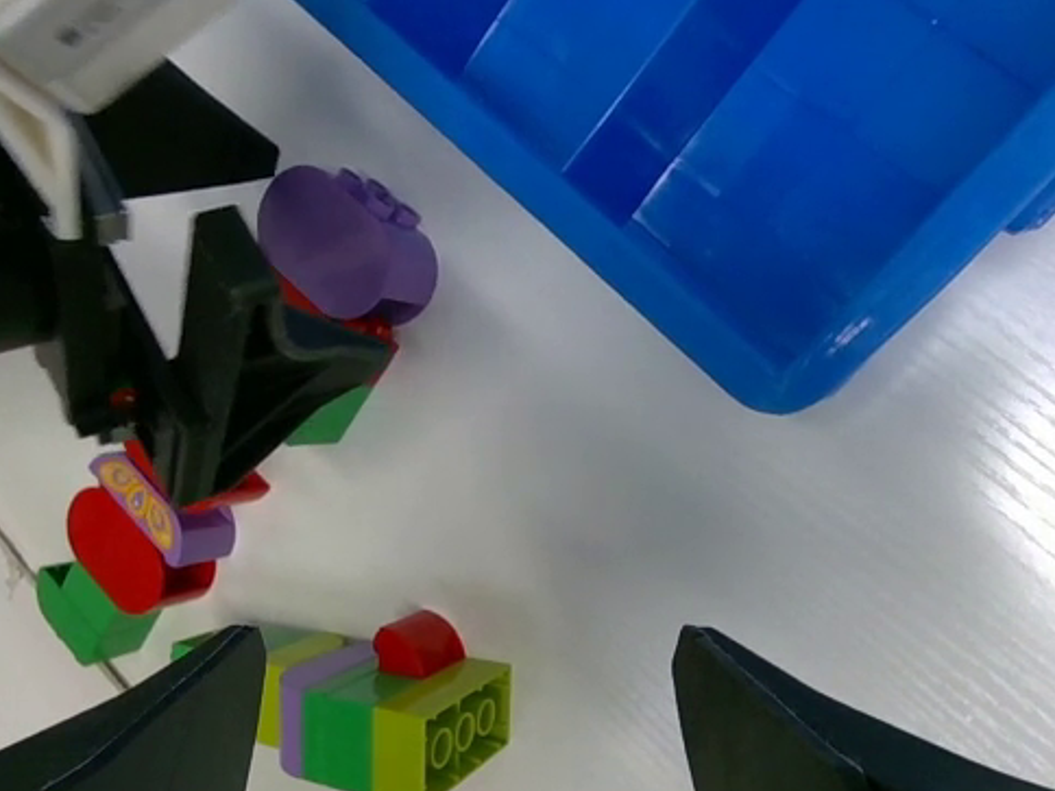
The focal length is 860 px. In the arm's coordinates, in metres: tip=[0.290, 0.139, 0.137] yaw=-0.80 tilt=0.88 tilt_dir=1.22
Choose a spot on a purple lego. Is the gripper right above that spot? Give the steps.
Purple lego: pixel (338, 236)
Spot straight below the gripper: (682, 549)
Offset right in the picture ~ -0.113 m
Offset up in the picture ~ 0.107 m
Picture right, in the arm's axes = (cos(yaw), sin(yaw)) = (cos(-0.80), sin(-0.80)) = (0.697, -0.717)
Picture up, in the arm's axes = (-sin(yaw), cos(yaw)) = (0.717, 0.697)
Move = offset right * picture right + offset up * picture up = -0.113 * (0.697, -0.717) + 0.107 * (0.717, 0.697) = (-0.002, 0.156) m
Goal = tip + move = (0.290, 0.139) + (-0.002, 0.156) = (0.288, 0.295) m
Distance to move = sqrt((-0.002)**2 + 0.156**2) = 0.156 m
Lined up (within 0.02 m)? 0.156 >= 0.02, so no
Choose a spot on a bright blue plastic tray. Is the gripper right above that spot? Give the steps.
Bright blue plastic tray: pixel (779, 162)
Spot straight below the gripper: (682, 549)
Offset right in the picture ~ 0.029 m
Offset up in the picture ~ 0.119 m
Picture right, in the arm's axes = (cos(yaw), sin(yaw)) = (cos(-0.80), sin(-0.80)) = (0.697, -0.717)
Picture up, in the arm's axes = (-sin(yaw), cos(yaw)) = (0.717, 0.697)
Move = offset right * picture right + offset up * picture up = 0.029 * (0.697, -0.717) + 0.119 * (0.717, 0.697) = (0.106, 0.062) m
Goal = tip + move = (0.290, 0.139) + (0.106, 0.062) = (0.396, 0.201) m
Distance to move = sqrt(0.106**2 + 0.062**2) = 0.123 m
Lined up (within 0.02 m)? 0.123 >= 0.02, so no
